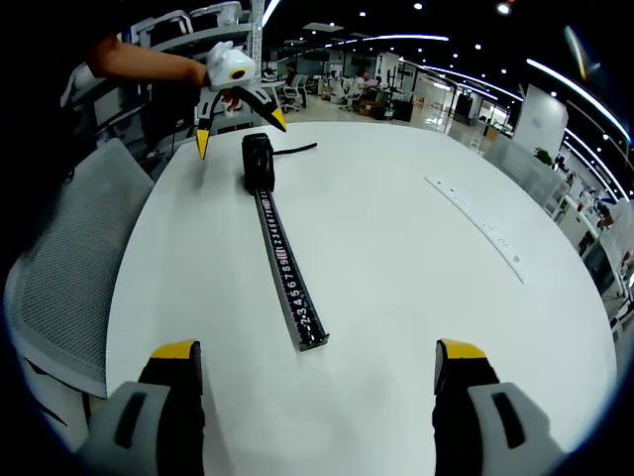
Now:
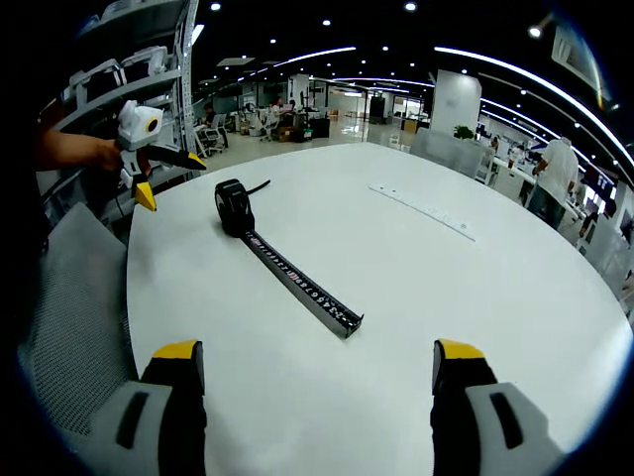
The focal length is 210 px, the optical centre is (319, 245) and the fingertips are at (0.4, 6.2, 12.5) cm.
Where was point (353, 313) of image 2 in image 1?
[320, 326]
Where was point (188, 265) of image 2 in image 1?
[195, 216]
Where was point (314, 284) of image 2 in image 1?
[298, 271]
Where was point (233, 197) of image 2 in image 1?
[255, 152]
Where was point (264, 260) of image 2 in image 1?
[263, 226]
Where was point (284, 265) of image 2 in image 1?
[280, 238]
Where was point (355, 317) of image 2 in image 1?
[320, 332]
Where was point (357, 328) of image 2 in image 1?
[319, 345]
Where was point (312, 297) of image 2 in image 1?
[287, 286]
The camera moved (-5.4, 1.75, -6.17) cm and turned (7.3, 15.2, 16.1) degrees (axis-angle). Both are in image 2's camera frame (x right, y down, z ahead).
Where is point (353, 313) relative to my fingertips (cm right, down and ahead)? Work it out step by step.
Same point in image 1: (320, 326)
Lens distortion: small
Corrected for the turn = (320, 326) rotated by (-7.3, -15.2, -16.1) degrees = (291, 365)
Parallax in x = 291 - 353 = -62 px
Pixels from centre = 291 - 319 = -28 px
Depth = (focal length * move right - pixels from centre * move ahead) / parallax = (210 * (-5.4) - (-28) * (-6.17)) / (-62) = (-1134 - 172.76) / (-62) = -1306.76 / (-62) = 21.1 cm
Right of the camera: about 3.5 cm
Down from the camera: about 7.1 cm
From the fingertips = (right, down, depth) - fingertips = (3.5, 7.1, 21.1) - (0.4, 6.2, 12.5) = (3.1, 0.9, 8.6) cm
Would the fingertips close on that exact spot? no
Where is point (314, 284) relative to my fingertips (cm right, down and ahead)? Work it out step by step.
Same point in image 1: (298, 271)
Lens distortion: small
Corrected for the turn = (298, 271) rotated by (-7.3, -15.2, -16.1) degrees = (251, 315)
Parallax in x = 251 - 314 = -63 px
Pixels from centre = 251 - 319 = -68 px
Depth = (focal length * move right - pixels from centre * move ahead) / parallax = (210 * (-5.4) - (-68) * (-6.17)) / (-63) = (-1134 - 419.56) / (-63) = -1553.56 / (-63) = 24.7 cm
Right of the camera = (x - centre x) * depth / focal length = (314 - 319) * 24.7 / 210 = -0.6 cm
Down from the camera = (y - centre y) * depth / focal length = (284 - 245) * 24.7 / 210 = 4.6 cm
From the fingertips = (right, down, depth) - fingertips = (-0.6, 4.6, 24.7) - (0.4, 6.2, 12.5) = (-1.0, -1.6, 12.2) cm
Would the fingertips close on that exact spot? no
